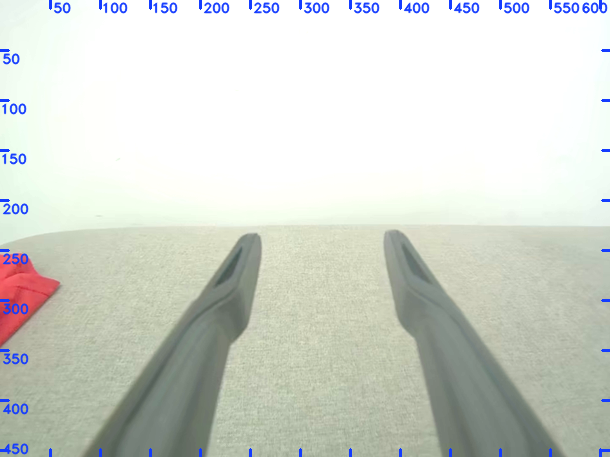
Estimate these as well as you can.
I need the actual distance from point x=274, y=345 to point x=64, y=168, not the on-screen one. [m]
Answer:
Roughly 0.535 m
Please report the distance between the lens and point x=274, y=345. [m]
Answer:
Roughly 0.255 m
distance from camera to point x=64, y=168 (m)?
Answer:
Roughly 0.564 m
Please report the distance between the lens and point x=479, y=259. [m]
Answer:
Roughly 0.362 m
